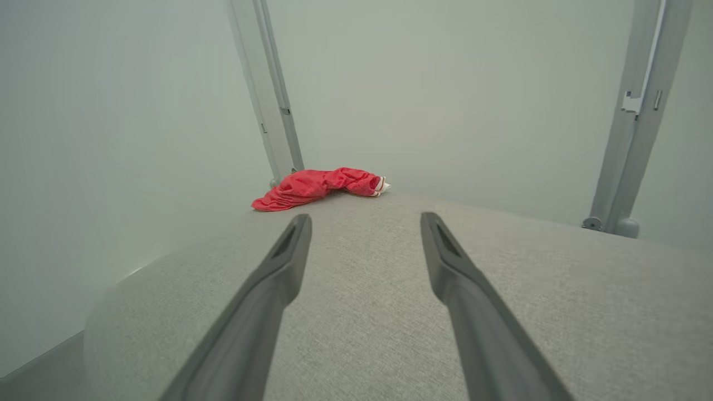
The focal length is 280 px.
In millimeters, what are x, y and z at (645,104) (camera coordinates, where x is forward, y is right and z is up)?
(474, 531, 174)

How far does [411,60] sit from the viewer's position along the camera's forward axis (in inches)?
27.68

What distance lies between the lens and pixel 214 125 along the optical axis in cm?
88.0

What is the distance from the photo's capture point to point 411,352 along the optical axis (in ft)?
0.77

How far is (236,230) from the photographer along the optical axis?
50.3 cm

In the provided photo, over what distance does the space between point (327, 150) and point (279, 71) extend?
13.32 inches

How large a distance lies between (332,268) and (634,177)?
0.63 metres

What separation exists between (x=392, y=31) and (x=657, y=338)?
0.76m

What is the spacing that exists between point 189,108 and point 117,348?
0.71 metres

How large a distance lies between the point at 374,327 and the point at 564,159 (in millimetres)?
581

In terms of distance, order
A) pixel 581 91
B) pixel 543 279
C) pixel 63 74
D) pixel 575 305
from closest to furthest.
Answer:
pixel 575 305 < pixel 543 279 < pixel 581 91 < pixel 63 74

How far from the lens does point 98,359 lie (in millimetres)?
312

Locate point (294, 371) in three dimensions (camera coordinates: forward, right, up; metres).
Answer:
(0.243, -0.054, -0.154)

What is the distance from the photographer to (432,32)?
2.121 feet

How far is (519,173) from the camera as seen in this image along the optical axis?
0.65m

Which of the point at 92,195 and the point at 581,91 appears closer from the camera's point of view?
the point at 581,91

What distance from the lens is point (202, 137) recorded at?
85.8cm

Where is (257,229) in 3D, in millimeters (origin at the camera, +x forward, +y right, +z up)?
(488, -174, -53)

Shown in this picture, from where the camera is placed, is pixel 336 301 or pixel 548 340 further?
pixel 336 301

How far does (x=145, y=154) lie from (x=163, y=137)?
69 millimetres

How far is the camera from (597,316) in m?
0.23

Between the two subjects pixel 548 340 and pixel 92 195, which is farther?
pixel 92 195

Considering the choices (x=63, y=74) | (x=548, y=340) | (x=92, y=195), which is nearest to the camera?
(x=548, y=340)
